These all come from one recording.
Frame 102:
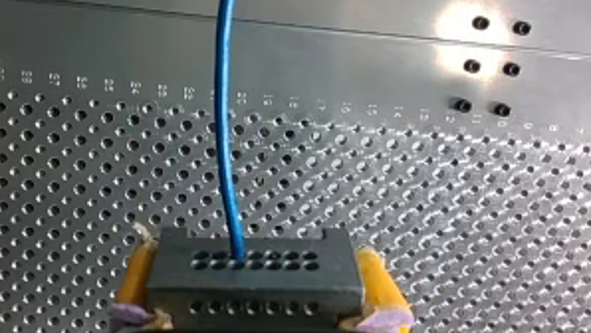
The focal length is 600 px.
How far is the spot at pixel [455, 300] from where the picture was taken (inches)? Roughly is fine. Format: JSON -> {"estimate_in": 20}
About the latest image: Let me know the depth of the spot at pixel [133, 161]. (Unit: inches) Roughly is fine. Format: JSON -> {"estimate_in": 18}
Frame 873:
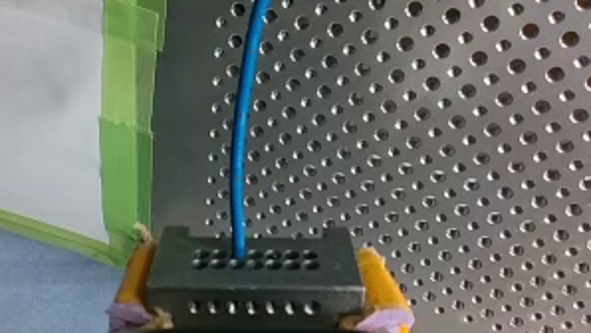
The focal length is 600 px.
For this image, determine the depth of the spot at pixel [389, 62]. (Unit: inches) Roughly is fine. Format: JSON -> {"estimate_in": 14}
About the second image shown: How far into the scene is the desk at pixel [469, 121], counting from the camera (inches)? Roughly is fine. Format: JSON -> {"estimate_in": 14}
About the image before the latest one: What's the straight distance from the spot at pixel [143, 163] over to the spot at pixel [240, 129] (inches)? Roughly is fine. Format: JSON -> {"estimate_in": 3}
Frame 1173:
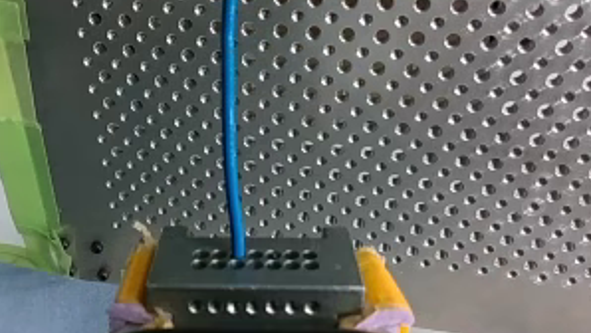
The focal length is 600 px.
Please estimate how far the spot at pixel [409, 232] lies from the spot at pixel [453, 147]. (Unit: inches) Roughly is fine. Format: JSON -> {"estimate_in": 3}
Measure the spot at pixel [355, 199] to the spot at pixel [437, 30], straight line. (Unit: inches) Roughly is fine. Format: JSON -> {"estimate_in": 5}
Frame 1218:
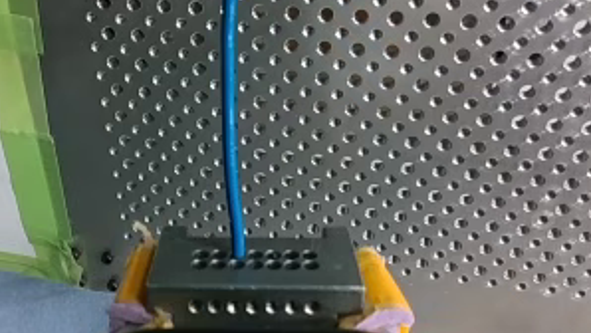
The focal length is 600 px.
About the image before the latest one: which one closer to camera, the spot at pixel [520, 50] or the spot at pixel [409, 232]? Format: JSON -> {"estimate": "spot at pixel [520, 50]"}
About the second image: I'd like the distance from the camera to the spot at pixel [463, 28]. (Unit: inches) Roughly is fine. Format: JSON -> {"estimate_in": 13}
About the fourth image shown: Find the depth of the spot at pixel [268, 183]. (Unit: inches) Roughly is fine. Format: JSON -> {"estimate_in": 17}
